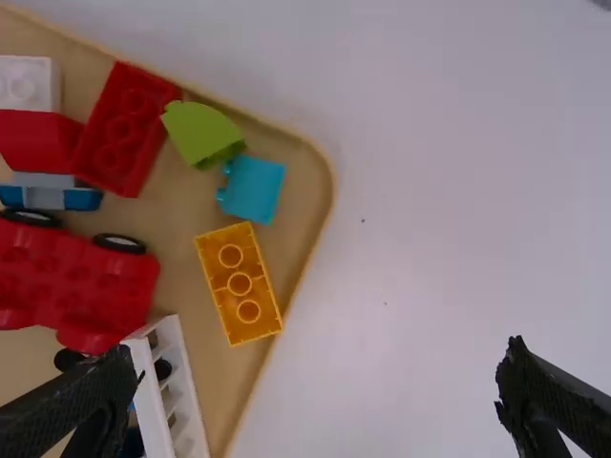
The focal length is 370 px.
how far apart point (x=50, y=98) and point (x=146, y=260)
1. 17 inches 2. 7 inches 3. 11 inches 4. 4 inches
4
how far apart the orange-yellow brick at pixel (x=255, y=284) and point (x=535, y=26)
1. 9 inches 2. 14 inches
1
how far apart point (x=205, y=344) and point (x=233, y=155)
1. 38 inches 2. 19 inches 3. 9 inches 4. 5 inches
4
how far apart point (x=327, y=268) and point (x=329, y=94)
1. 16 inches 2. 8 inches 3. 4 inches 4. 2 inches
3
